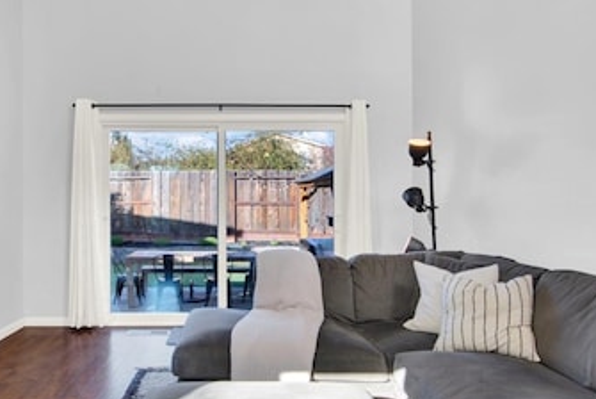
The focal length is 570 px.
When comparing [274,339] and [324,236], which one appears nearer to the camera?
[274,339]

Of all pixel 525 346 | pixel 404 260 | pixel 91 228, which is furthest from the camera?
pixel 91 228

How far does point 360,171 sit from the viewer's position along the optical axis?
527 cm

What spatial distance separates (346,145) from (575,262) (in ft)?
8.18

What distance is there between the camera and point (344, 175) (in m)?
5.34

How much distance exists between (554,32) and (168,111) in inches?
124

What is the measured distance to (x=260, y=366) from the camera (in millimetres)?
2899

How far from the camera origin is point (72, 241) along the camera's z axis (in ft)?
16.1

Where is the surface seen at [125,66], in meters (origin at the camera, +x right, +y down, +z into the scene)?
(-1.60, -1.22, 5.10)

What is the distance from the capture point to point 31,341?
14.6 feet

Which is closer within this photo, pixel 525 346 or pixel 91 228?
pixel 525 346

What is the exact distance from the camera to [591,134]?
3.10 m

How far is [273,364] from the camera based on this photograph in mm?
2910

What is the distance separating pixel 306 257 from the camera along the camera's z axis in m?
3.69

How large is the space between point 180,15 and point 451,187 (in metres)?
2.82

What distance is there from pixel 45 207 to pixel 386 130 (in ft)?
10.6

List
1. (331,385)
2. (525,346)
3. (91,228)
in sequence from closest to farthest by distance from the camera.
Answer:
(331,385)
(525,346)
(91,228)

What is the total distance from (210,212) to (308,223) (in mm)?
934

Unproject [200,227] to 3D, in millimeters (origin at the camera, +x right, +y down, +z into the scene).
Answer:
(-939, 261, 5302)

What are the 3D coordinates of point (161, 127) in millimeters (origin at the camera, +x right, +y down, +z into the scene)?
(-1287, -671, 5187)

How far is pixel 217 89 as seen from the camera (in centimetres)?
521

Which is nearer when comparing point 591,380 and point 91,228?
point 591,380

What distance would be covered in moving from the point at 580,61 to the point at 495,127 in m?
0.92
